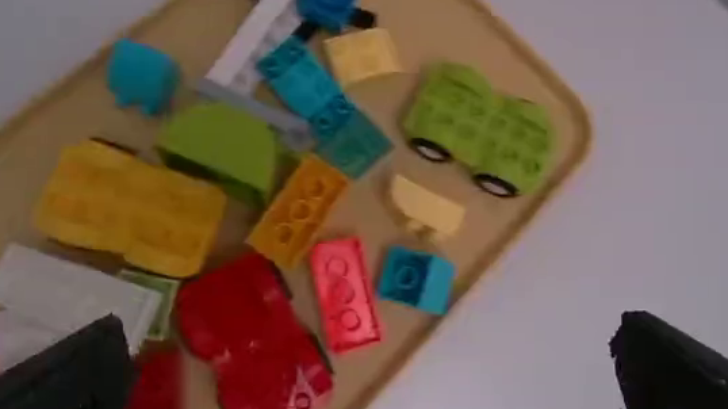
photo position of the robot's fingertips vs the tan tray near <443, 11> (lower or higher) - lower
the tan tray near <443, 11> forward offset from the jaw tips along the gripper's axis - 12.4 inches
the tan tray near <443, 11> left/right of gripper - right
